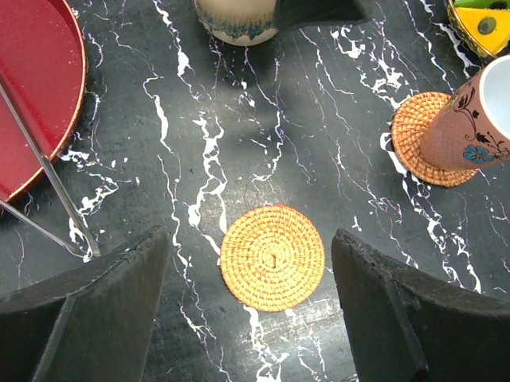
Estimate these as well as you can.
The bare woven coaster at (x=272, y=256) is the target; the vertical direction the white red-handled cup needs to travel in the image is down.
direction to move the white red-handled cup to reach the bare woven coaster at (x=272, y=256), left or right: left
